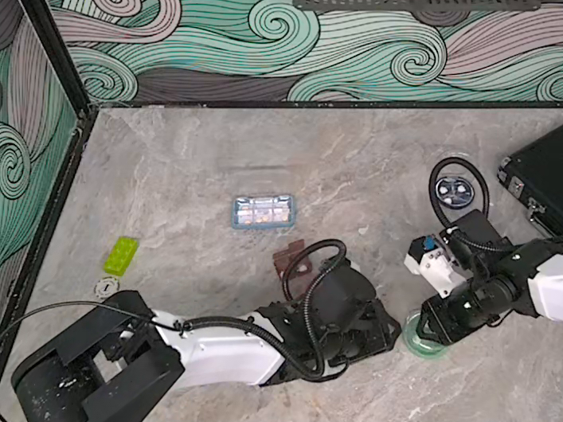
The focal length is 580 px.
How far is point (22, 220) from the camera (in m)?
1.056
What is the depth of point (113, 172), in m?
1.127
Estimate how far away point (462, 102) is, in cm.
126.8
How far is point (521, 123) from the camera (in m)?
1.216
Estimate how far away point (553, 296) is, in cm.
60.3
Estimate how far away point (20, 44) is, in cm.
104.7
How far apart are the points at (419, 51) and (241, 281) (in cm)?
58.1
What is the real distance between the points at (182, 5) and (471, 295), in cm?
74.7
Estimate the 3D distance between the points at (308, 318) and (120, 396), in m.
0.284
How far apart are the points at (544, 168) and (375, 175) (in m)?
0.313
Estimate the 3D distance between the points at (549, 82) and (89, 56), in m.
0.970
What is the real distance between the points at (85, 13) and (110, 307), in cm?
78.8
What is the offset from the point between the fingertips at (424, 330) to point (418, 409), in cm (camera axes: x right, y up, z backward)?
-1.3, -10.6, 3.2
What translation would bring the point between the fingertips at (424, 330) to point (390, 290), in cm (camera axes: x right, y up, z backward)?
-4.0, 3.5, -10.6
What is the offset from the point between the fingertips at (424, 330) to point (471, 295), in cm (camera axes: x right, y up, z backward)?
4.5, 8.0, 11.3
